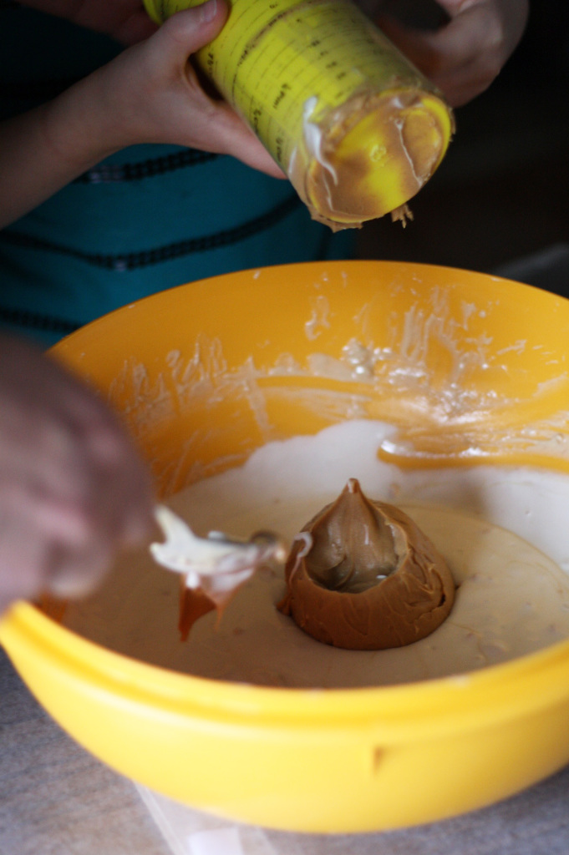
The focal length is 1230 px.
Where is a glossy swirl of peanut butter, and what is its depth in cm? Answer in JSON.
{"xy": [365, 577], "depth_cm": 59.7}
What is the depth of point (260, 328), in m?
0.67
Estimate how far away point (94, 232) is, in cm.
72.6
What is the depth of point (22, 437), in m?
0.34
